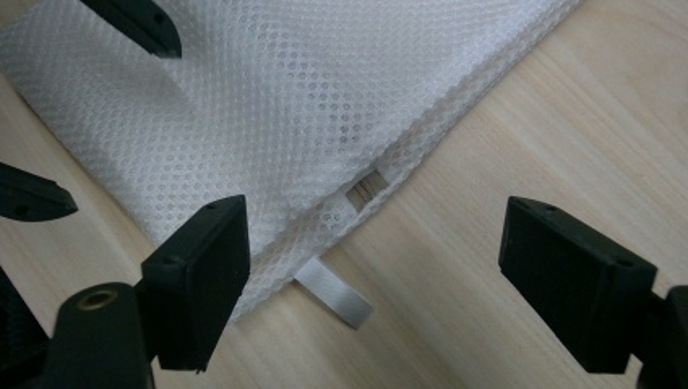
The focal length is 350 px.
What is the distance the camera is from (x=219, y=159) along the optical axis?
0.458 feet

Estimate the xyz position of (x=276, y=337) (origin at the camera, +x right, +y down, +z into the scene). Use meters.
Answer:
(-0.025, 0.054, 0.132)

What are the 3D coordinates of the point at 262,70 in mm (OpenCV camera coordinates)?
(-32, -49, 138)

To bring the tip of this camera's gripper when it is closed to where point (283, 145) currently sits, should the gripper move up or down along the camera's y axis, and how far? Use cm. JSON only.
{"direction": "up", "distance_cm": 2.5}

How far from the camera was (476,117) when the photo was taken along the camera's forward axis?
0.144m

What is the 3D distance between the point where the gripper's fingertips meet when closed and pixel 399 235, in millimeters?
30

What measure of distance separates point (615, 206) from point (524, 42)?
0.245 feet

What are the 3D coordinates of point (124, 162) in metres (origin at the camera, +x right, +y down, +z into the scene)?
(-0.089, -0.013, 0.142)

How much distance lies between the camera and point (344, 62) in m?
0.142

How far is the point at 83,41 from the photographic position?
0.155 m

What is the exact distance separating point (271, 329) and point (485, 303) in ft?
0.265

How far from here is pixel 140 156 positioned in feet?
0.466

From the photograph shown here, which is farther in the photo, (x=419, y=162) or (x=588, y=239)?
(x=419, y=162)

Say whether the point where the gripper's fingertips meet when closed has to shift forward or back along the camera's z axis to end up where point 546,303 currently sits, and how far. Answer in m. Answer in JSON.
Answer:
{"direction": "back", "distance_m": 0.036}

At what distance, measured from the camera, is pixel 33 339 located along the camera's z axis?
139mm

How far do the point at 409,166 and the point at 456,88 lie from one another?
3.6 centimetres

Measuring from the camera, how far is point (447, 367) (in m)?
0.128

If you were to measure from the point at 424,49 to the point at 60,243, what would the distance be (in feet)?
0.554

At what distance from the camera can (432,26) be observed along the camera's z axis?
0.480 feet

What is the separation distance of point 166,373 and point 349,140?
0.356ft

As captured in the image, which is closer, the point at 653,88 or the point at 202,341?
the point at 202,341

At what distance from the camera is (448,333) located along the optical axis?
0.130m

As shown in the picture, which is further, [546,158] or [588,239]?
[546,158]

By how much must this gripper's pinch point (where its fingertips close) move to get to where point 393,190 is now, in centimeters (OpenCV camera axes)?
(1.1, -0.8, 2.7)

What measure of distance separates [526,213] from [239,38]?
12.2 centimetres
